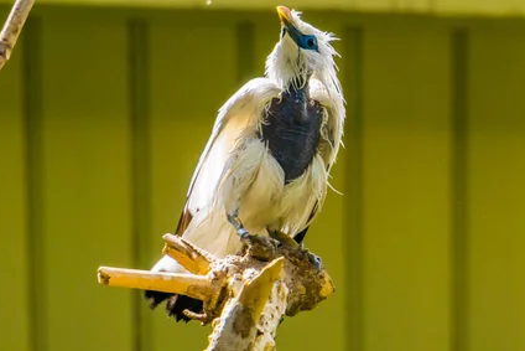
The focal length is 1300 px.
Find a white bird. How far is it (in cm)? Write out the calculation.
Position in the image: (266, 155)
Opposite edges: (177, 319), (331, 34)
Size in the image = √((331 - 177)² + (319 - 34)²) = 324 px
True size ≈ 23.0 cm
Depth = focal length × true size / size in the image = 1300 × 23.0 / 324 = 92.3 cm
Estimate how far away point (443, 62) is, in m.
1.203
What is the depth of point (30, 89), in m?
1.147
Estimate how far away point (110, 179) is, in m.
1.160
